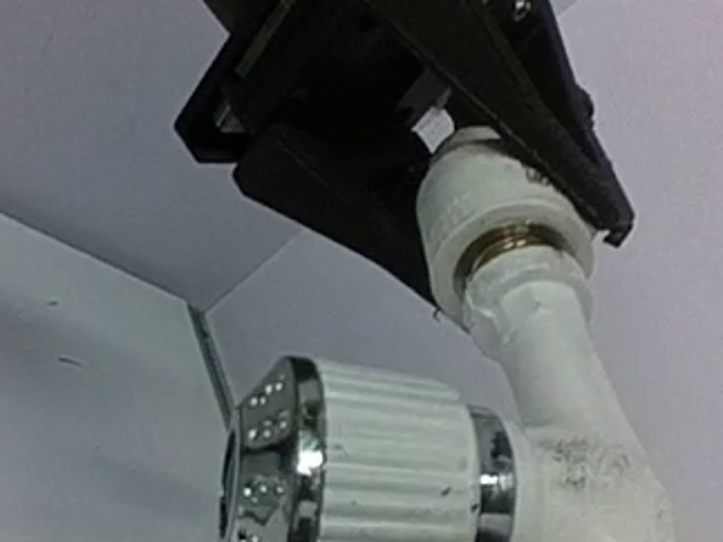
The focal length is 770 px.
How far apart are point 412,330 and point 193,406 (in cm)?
22.0

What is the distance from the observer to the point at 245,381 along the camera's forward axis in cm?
81.3

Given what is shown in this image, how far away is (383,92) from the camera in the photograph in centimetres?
20.8

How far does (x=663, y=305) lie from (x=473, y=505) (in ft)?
1.77

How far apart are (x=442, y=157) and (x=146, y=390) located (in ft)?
1.79

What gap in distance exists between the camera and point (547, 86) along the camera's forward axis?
194 mm

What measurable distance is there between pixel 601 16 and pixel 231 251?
465 millimetres

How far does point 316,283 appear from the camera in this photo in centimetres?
80.7

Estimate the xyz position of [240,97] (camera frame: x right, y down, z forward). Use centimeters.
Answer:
(-3.1, -4.5, 19.5)

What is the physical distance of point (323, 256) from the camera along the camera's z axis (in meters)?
0.82

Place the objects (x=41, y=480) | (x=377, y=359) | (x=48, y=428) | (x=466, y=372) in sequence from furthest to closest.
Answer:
(x=377, y=359) → (x=466, y=372) → (x=48, y=428) → (x=41, y=480)

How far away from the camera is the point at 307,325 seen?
0.79m

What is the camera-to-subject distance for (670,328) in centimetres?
58.8

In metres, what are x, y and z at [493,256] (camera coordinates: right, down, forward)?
(0.028, -0.003, 0.162)

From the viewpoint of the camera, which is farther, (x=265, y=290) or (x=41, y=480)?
(x=265, y=290)

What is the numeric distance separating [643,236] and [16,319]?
0.53m

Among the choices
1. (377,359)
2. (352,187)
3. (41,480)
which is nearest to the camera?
(352,187)

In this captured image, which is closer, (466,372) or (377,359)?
(466,372)

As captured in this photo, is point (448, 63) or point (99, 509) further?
point (99, 509)

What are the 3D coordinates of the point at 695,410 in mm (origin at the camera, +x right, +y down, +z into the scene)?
(259, 104, 553)

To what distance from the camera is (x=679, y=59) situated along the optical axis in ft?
2.20

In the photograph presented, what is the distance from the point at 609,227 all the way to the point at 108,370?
0.55 m

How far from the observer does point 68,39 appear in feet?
1.92
